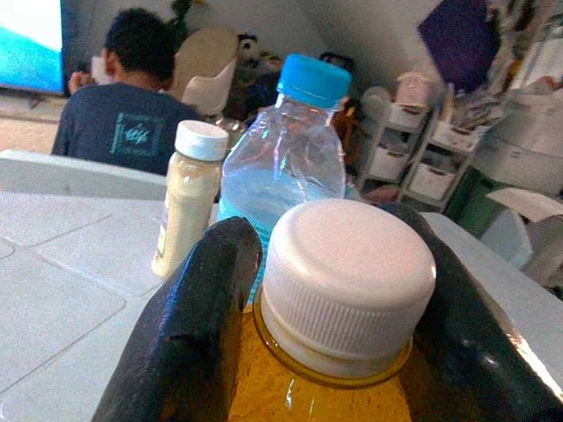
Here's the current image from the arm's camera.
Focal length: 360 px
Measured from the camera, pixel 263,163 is 0.155m away.
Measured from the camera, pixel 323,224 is 0.066m away.
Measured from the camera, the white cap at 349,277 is 0.055m away.
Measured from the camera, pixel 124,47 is 0.836m away.
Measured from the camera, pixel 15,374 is 0.216m away.
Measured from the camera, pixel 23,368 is 0.220m away.
